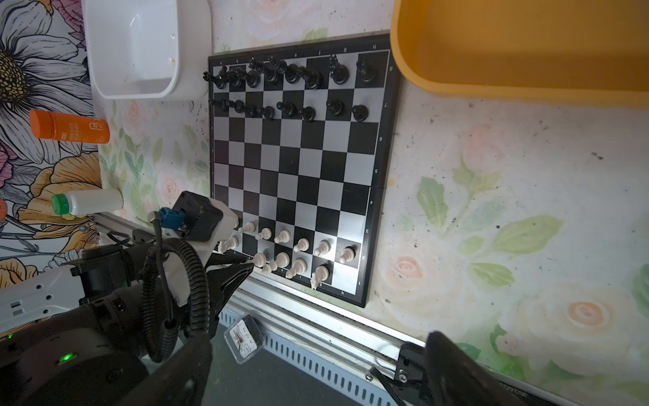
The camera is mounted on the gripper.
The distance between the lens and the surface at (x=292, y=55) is 27.6 cm.
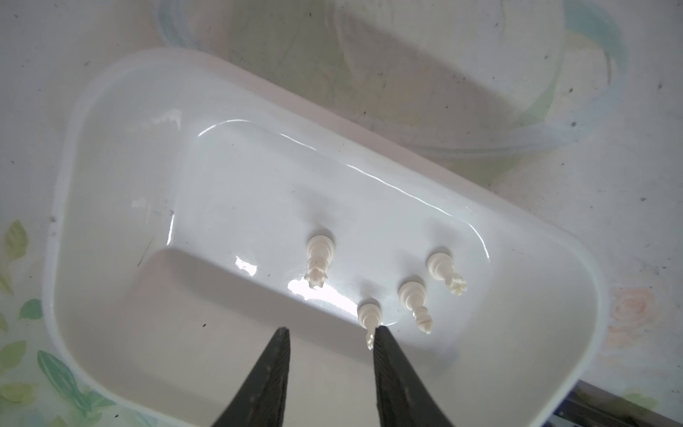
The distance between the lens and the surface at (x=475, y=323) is 17.0 cm.
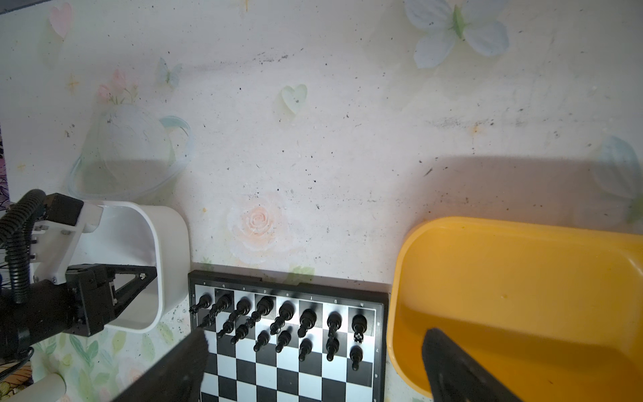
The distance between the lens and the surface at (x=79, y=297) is 24.1 cm.
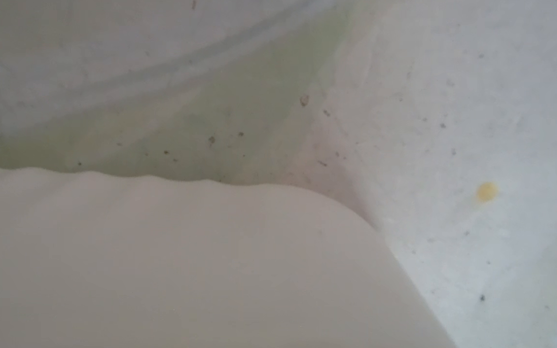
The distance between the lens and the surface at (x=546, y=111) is 9.2 cm.
